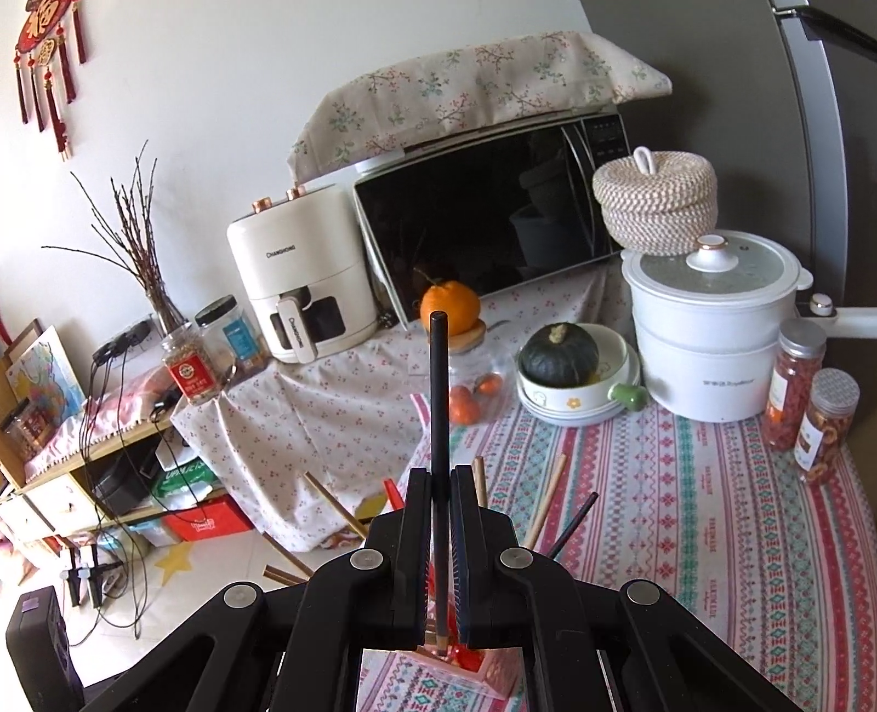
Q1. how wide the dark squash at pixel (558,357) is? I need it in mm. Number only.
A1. 105

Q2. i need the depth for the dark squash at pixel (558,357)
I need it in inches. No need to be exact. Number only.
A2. 20

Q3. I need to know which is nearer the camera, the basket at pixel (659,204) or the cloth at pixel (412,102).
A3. basket

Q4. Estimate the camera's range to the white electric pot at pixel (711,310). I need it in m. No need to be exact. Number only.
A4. 0.34

